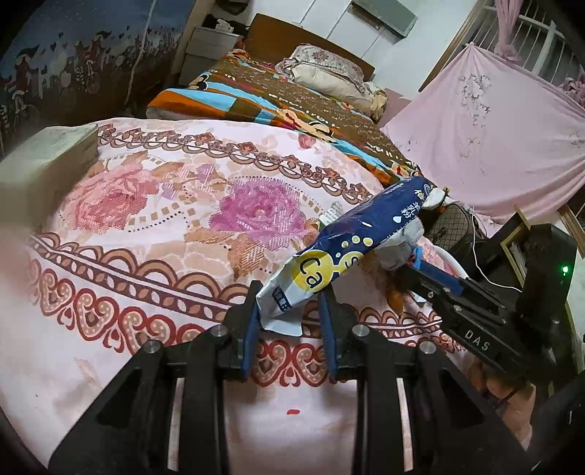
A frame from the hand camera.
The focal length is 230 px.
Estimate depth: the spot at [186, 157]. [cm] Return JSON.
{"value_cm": 18.2}
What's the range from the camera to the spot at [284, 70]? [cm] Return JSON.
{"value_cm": 159.8}
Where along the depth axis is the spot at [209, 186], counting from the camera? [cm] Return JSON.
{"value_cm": 17.4}
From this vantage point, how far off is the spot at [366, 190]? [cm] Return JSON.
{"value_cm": 27.2}
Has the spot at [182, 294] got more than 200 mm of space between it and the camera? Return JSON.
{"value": false}
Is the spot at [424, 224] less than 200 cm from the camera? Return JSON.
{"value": true}
